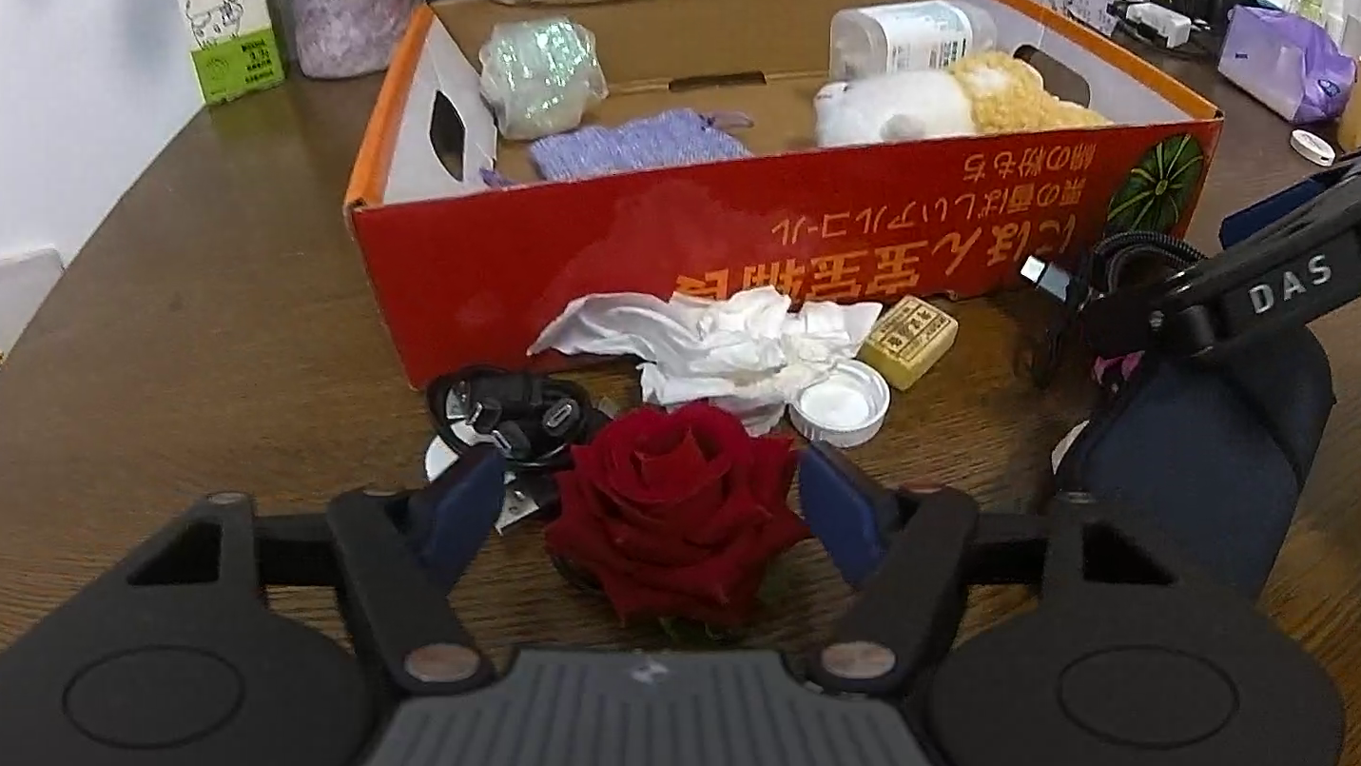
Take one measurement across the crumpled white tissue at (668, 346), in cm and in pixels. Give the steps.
Actual size ≈ 8.1 cm
Edges: (544, 329), (829, 370)
Apparent size = √((829 - 544)² + (370 - 329)²) = 288 px
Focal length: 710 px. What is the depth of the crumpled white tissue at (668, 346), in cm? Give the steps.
Distance from the camera = focal length · actual size / apparent size = 710 · 8.1 / 288 = 20.0 cm
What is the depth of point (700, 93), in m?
0.407
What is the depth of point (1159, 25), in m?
0.519
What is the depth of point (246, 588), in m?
0.070
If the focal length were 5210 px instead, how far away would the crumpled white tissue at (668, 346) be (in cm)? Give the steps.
Distance from the camera = focal length · actual size / apparent size = 5210 · 8.1 / 288 = 146.5 cm
